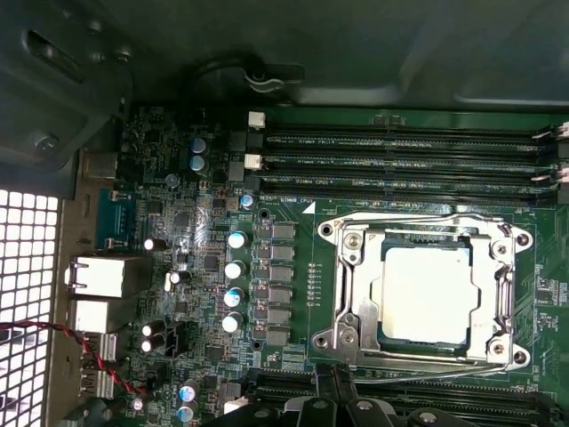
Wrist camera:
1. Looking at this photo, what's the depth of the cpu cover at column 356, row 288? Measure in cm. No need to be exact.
17 cm
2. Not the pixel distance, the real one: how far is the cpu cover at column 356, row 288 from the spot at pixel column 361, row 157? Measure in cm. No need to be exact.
6 cm
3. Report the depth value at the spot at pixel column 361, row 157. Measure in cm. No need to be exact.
18 cm
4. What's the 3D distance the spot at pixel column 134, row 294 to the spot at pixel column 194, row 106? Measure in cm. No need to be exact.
10 cm
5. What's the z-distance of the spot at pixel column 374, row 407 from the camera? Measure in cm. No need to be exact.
10 cm
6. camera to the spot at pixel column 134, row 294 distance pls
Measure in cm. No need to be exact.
18 cm
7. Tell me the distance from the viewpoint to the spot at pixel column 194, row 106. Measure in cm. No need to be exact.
19 cm
